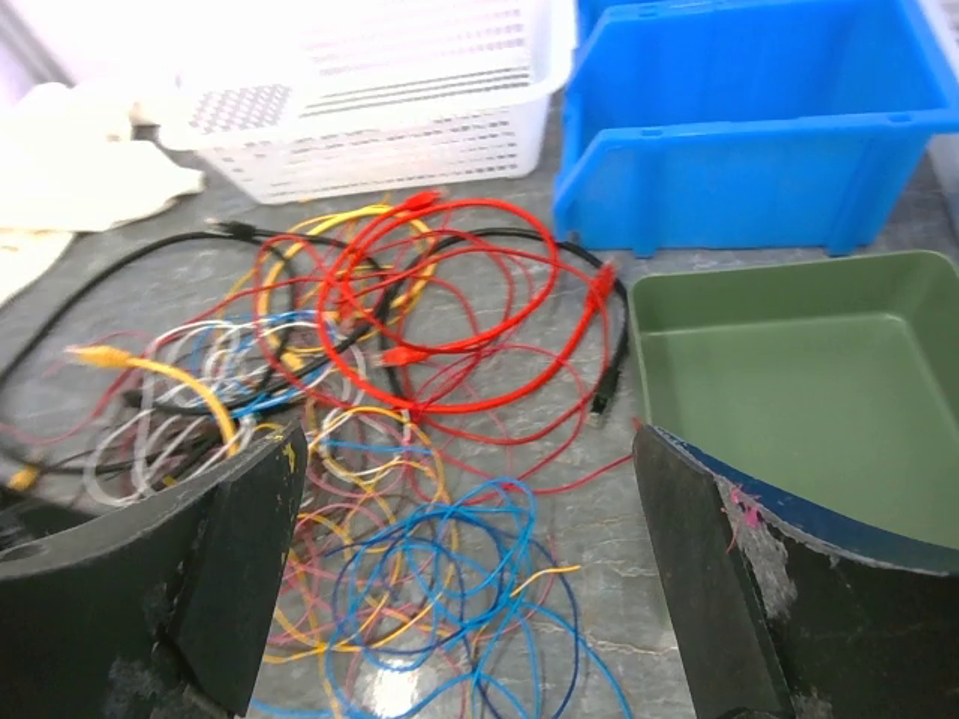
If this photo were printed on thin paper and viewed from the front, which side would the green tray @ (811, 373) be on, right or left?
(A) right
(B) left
A
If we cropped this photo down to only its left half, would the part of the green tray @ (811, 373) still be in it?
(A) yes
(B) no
B
